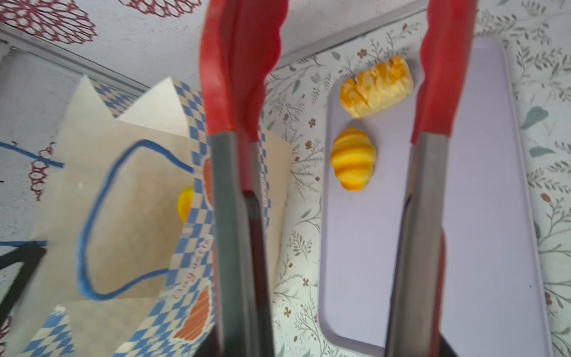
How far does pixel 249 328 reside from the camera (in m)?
0.068

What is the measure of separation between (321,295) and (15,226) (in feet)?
2.170

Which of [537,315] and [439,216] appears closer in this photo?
[439,216]

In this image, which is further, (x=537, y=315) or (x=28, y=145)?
(x=28, y=145)

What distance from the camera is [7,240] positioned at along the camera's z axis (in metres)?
0.674

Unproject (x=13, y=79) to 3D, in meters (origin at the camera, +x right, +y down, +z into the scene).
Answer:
(-0.577, -0.205, 0.671)

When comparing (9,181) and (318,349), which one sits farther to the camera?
(9,181)

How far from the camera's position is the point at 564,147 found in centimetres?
26.1

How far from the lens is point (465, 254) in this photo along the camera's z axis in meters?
0.310

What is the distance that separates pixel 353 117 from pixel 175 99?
0.274 meters

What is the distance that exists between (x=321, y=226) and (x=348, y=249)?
0.054m

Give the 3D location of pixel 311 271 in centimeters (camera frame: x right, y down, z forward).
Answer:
(4.4, 13.3, 45.4)

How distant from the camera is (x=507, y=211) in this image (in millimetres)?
288

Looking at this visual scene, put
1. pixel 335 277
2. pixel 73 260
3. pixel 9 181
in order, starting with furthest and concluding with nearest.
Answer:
pixel 9 181 → pixel 335 277 → pixel 73 260

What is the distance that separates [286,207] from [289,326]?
0.174m

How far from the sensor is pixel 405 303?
0.059m

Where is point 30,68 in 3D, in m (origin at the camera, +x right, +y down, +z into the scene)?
(-0.563, -0.237, 0.692)

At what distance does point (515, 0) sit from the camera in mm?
310

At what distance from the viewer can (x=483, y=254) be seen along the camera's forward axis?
0.980ft

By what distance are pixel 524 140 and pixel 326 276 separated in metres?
0.313

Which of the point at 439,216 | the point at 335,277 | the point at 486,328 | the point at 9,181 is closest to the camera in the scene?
the point at 439,216

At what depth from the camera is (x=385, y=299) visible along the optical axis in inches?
14.38

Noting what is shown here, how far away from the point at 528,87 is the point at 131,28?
72.6 centimetres
